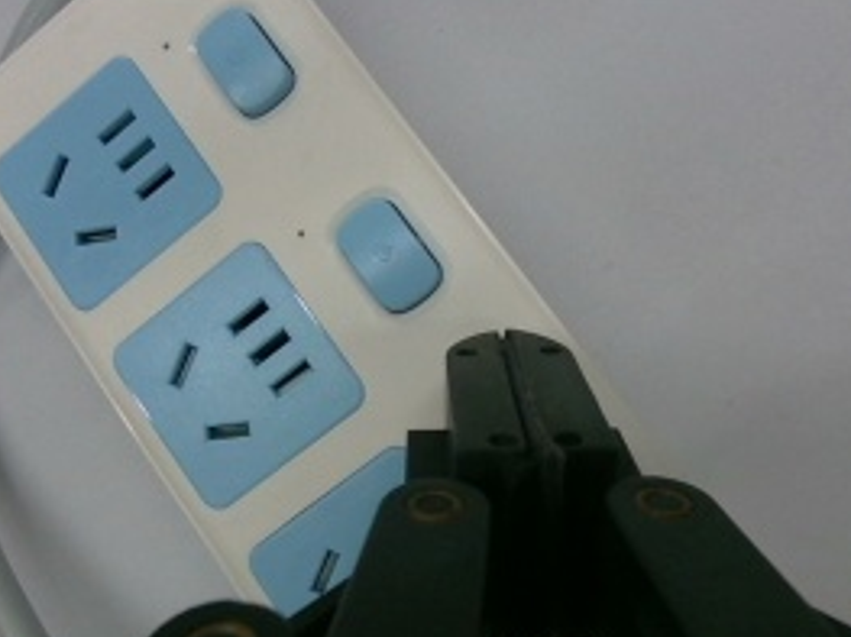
Prompt: With sorted(objs, key=lambda o: o.x), would the blue switch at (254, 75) appear after or before a detection at the image's centre column?
Response: before

Prompt: Which direction, right or left, would a camera pan that heads toward the power strip?
Response: left

